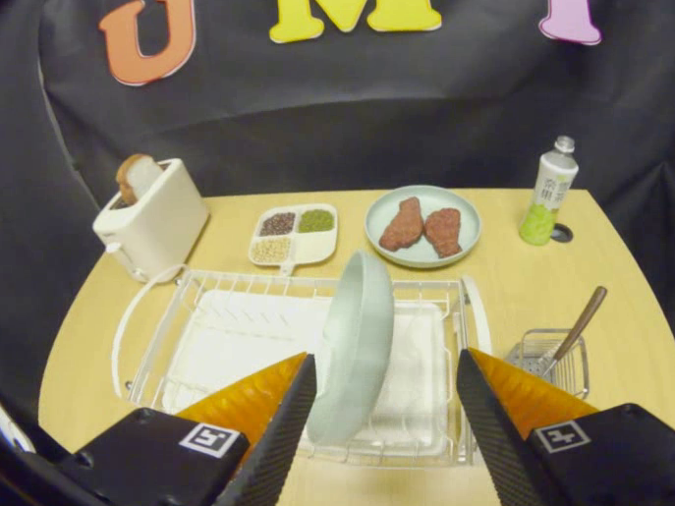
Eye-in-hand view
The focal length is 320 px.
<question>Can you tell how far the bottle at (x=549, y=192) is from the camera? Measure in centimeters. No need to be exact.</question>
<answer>about 38 centimeters</answer>
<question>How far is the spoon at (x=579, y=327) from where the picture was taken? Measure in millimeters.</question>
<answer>about 233 millimeters</answer>
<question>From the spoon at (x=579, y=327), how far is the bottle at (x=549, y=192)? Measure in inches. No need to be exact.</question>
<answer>about 10 inches</answer>
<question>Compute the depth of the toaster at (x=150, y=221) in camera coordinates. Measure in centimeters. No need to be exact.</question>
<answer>about 46 centimeters</answer>
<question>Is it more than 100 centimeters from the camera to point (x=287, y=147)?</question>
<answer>no</answer>
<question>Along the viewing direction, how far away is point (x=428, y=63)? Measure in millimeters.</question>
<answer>about 490 millimeters</answer>
